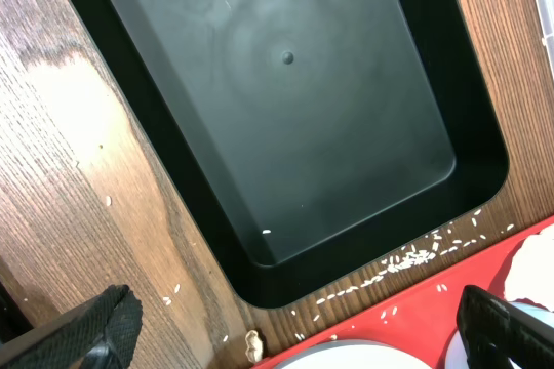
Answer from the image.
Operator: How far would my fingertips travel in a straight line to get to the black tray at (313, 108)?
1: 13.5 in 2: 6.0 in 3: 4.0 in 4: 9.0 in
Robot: 2: 6.0 in
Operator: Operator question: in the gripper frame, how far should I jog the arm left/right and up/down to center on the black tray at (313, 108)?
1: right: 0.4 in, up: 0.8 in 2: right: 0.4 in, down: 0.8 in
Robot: 1: right: 0.4 in, up: 0.8 in
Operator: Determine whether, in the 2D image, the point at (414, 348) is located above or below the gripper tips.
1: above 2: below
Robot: 2: below
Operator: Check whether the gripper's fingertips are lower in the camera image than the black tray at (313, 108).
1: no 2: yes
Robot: 2: yes
